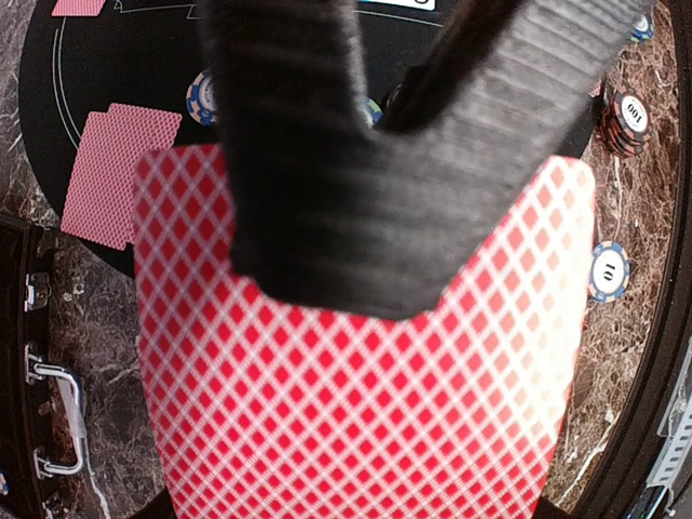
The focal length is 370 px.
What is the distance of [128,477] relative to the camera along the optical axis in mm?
228

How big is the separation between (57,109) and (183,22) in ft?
0.387

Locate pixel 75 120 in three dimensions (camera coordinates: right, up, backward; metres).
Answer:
(-0.191, 0.103, -0.211)

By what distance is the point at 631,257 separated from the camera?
20.5 cm

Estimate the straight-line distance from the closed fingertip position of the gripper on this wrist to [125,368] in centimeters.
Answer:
19.8

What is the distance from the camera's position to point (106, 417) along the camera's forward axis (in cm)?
22.5

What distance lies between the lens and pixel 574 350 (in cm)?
4.4

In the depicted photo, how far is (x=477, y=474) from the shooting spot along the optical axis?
0.153 ft

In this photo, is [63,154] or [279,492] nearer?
[279,492]

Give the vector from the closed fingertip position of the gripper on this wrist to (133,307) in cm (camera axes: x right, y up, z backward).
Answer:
(-13.7, 2.3, -12.7)

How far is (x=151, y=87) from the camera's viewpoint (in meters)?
0.208

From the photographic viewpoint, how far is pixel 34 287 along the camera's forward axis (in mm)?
194

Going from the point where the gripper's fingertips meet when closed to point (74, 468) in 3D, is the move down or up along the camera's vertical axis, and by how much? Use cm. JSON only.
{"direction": "down", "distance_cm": 11.6}

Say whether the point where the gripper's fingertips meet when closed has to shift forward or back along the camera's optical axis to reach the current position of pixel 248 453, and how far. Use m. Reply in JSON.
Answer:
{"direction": "back", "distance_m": 0.043}

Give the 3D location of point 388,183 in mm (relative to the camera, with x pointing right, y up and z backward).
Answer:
(4, 7, -31)

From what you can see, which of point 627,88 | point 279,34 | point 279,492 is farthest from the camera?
point 627,88

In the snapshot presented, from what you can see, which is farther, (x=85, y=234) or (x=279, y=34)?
(x=85, y=234)

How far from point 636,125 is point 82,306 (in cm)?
40.2

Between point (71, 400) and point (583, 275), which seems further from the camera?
point (71, 400)

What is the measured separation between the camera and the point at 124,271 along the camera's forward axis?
0.216m

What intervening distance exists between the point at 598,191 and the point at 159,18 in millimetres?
328

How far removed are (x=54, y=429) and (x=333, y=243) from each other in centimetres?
34.2

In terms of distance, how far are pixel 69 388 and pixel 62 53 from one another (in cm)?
26.2

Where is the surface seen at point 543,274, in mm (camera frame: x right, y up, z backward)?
(27, -2, -43)

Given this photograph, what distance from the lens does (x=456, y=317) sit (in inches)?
1.75

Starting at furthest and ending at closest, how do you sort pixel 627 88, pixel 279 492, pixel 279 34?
pixel 627 88
pixel 279 492
pixel 279 34
